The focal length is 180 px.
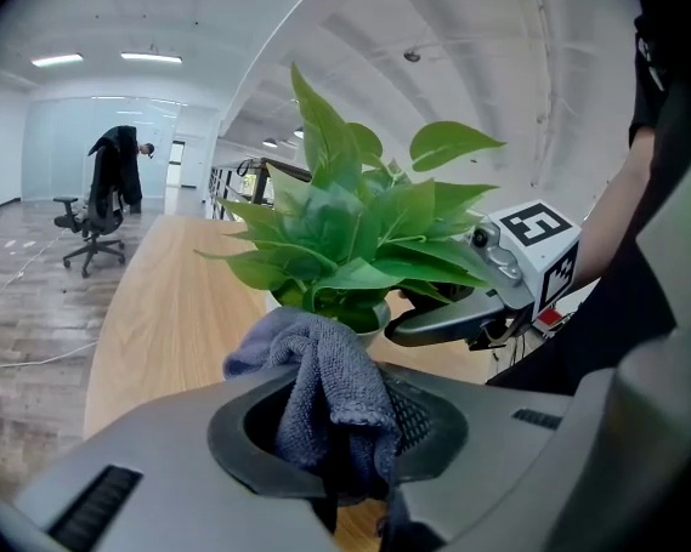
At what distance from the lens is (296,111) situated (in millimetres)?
3945

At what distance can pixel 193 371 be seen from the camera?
0.440 ft

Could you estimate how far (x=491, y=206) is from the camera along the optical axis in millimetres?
4250

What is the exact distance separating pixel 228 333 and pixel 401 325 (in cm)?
19.9

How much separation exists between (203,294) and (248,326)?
0.315 feet

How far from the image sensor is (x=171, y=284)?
0.215 metres

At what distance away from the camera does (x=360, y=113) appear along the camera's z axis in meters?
3.818

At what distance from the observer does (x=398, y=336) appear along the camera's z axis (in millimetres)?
130

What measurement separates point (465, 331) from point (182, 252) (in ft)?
1.548

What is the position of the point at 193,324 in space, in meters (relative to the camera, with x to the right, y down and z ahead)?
(-0.186, 0.061, 0.180)

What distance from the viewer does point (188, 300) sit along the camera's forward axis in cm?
20.8

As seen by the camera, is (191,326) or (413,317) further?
(191,326)

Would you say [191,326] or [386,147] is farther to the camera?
[386,147]

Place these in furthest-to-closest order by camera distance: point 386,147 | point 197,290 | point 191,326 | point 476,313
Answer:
point 386,147 → point 197,290 → point 191,326 → point 476,313

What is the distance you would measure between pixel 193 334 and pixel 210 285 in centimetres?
11.0

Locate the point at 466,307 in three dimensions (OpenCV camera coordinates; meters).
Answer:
(0.096, 0.025, 0.131)

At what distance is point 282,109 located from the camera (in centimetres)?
388.9
